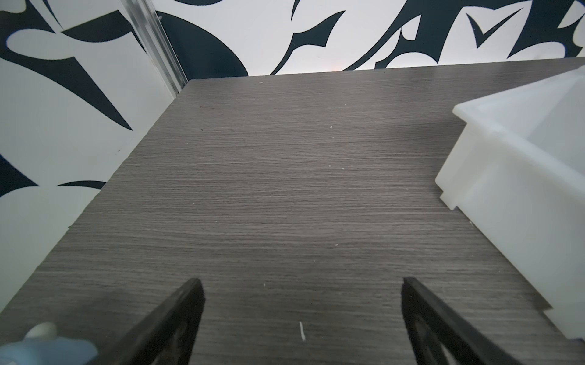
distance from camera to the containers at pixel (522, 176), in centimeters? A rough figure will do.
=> Estimated at 13 cm.
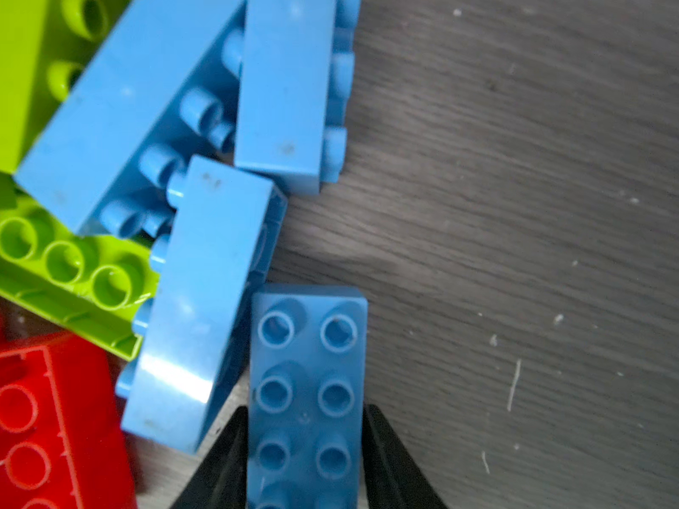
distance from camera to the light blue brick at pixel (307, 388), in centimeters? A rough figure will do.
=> Estimated at 8 cm.
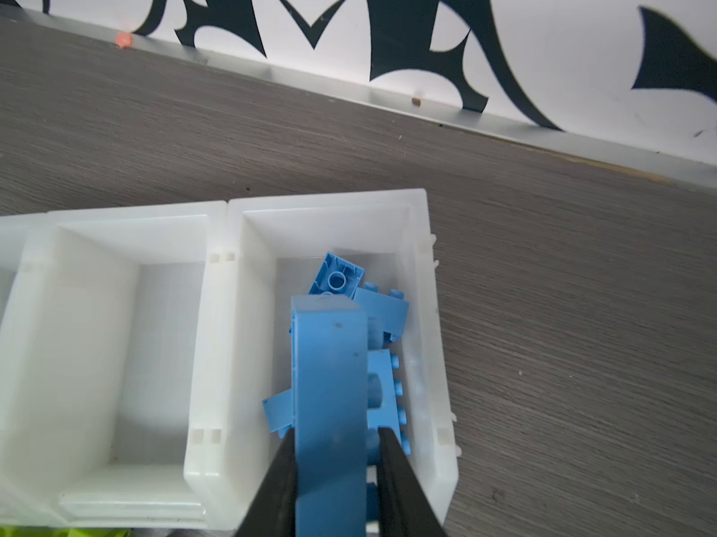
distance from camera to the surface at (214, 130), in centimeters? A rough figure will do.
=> Estimated at 30 cm.
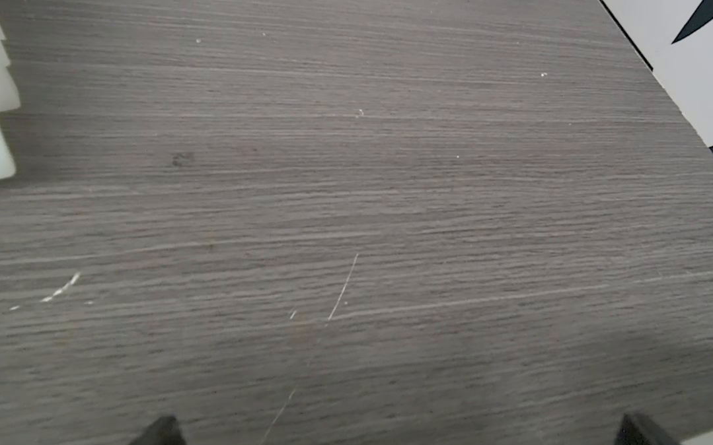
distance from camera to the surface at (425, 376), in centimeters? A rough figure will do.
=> Estimated at 16 cm.
